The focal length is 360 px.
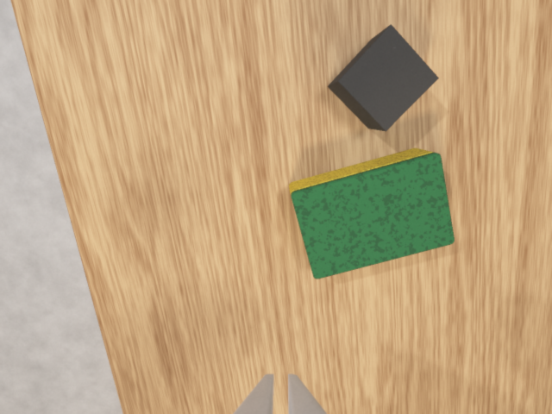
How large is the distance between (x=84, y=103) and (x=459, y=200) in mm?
280

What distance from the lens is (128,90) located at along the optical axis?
24.7 cm

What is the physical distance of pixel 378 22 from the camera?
23.8cm

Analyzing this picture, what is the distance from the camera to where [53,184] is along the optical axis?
2.908ft

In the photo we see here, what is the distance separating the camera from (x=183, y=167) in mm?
261

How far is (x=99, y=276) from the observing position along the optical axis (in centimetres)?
28.2

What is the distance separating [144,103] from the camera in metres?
0.249

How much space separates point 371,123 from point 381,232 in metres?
0.071

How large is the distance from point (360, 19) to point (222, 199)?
0.156 meters

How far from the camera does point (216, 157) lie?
25.9cm

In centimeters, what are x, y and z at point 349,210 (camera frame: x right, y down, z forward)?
(4.8, 0.3, 23.1)

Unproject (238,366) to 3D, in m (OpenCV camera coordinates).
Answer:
(-0.032, 0.135, 0.304)

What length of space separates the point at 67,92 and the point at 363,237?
225 millimetres

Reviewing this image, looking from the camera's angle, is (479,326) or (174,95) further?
(479,326)

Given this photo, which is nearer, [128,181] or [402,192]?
[402,192]

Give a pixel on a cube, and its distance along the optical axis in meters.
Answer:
(383, 80), 0.208 meters

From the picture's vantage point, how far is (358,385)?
0.310 m

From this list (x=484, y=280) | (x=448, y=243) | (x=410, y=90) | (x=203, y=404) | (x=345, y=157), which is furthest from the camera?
(x=203, y=404)

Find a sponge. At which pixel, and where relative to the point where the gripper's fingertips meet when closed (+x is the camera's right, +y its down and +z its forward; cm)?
[373, 211], offset (6.1, -5.7, 10.6)
